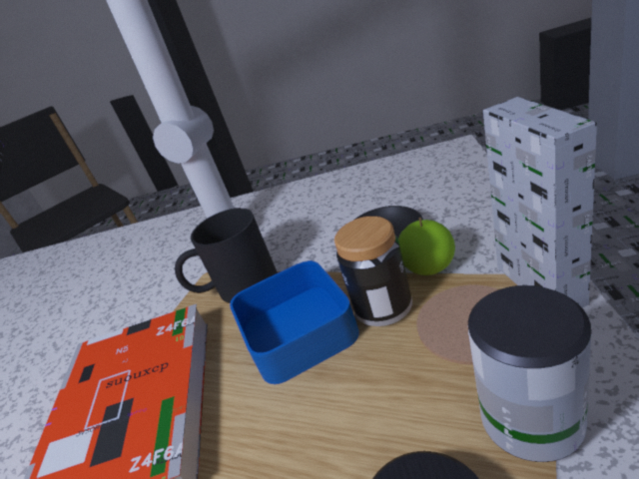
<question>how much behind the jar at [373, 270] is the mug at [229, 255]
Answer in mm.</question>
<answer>Around 109 millimetres, I think.</answer>
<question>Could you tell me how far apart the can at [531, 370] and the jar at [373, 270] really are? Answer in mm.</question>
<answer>Close to 185 millimetres.</answer>
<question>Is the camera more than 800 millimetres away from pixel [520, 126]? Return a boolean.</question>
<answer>false</answer>
